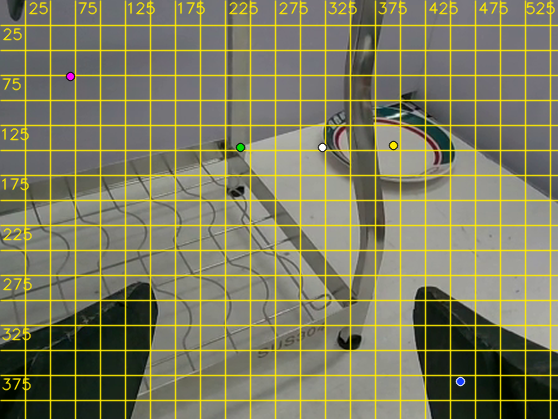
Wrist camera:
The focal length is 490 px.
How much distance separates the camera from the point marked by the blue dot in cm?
The depth is 10.1 cm.
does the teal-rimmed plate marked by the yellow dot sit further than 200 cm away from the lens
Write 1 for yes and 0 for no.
0
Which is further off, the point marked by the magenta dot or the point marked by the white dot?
The point marked by the white dot lies farther out.
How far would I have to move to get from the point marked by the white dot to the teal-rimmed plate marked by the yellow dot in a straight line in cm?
Just about 11.3 cm.
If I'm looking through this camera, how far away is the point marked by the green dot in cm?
Somewhere near 59.9 cm.
